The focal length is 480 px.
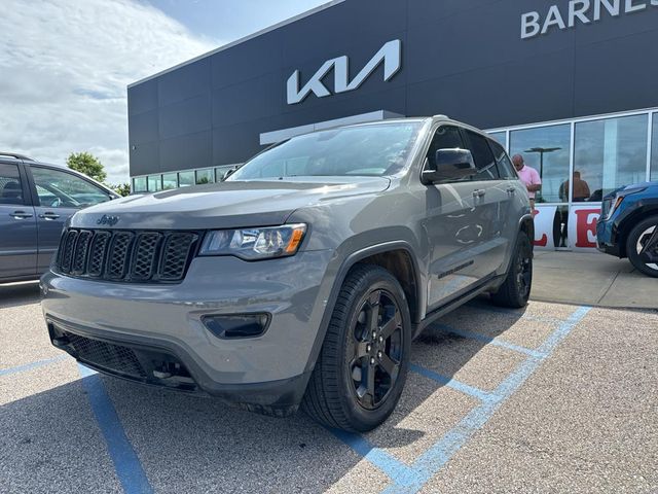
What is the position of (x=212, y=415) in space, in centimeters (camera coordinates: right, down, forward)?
(-66, 96, 270)

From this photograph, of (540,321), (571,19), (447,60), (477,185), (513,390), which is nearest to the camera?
(513,390)

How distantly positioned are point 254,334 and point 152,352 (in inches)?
18.4

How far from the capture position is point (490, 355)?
3615 millimetres

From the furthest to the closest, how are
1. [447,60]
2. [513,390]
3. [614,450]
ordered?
[447,60]
[513,390]
[614,450]

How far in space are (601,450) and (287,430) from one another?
155 cm

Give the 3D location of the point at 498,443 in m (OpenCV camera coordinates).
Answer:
(0.84, 0.97, 2.37)

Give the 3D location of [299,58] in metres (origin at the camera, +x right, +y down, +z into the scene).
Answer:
(-0.91, -5.84, 14.71)

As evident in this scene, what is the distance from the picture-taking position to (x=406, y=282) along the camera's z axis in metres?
2.82

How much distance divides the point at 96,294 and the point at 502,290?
380cm

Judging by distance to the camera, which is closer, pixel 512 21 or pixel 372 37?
pixel 512 21

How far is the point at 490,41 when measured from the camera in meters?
10.9

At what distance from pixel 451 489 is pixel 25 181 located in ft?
19.7

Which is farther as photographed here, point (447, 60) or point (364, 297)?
point (447, 60)

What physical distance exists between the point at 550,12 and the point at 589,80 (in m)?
1.70

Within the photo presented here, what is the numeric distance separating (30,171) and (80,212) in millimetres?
4095

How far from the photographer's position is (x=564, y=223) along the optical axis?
33.2ft

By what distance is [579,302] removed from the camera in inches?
204

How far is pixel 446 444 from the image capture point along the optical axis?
2367 mm

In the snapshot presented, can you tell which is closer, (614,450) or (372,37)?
(614,450)

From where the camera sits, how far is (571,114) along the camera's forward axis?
991 centimetres

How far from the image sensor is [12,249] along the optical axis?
5.61 metres

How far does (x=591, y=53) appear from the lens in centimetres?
961
